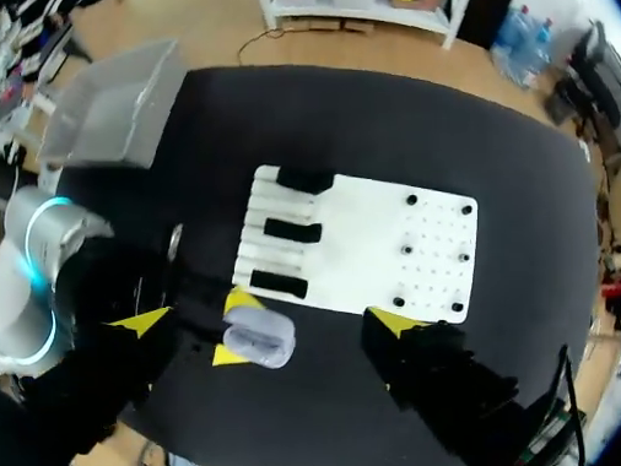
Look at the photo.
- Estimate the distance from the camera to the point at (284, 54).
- 122.7 cm from the camera.
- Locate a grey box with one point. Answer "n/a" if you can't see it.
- (103, 120)
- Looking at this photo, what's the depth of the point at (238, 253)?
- Roughly 30.7 cm.
